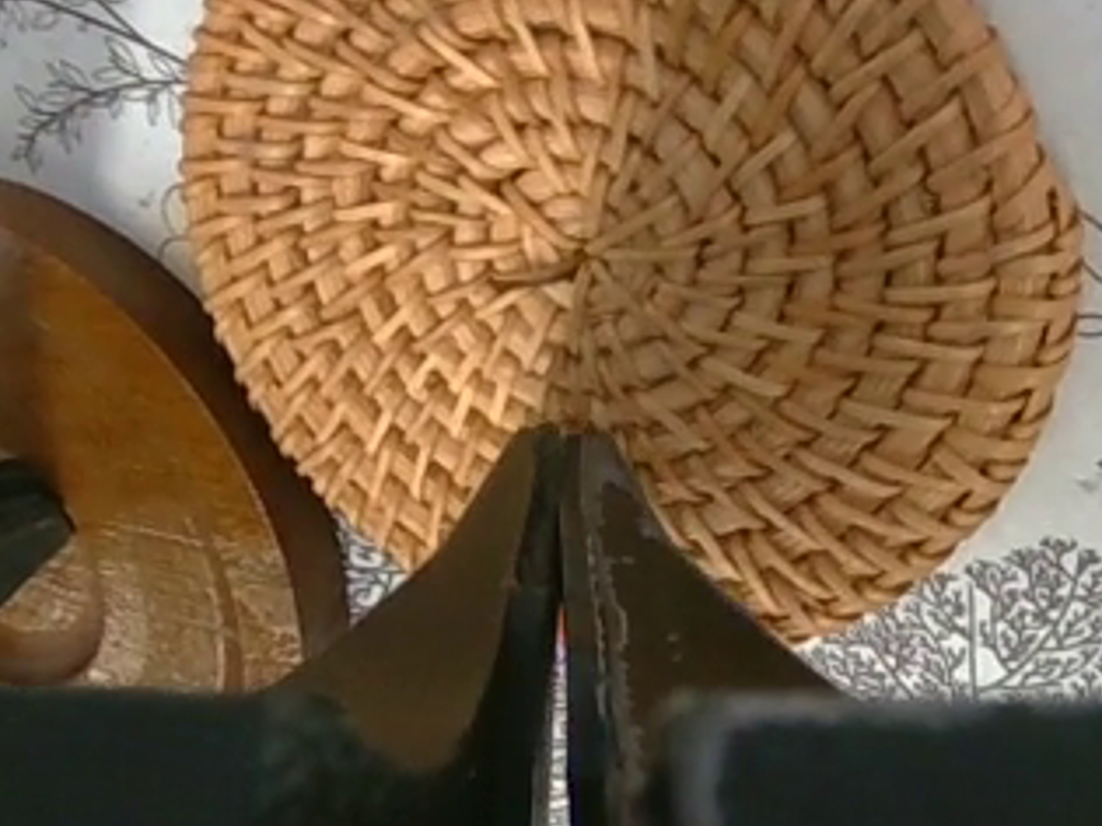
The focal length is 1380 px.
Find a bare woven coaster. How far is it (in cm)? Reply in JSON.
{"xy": [603, 117], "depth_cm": 13.7}
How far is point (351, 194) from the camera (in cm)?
15.0
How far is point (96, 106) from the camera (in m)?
0.170
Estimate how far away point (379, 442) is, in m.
0.159
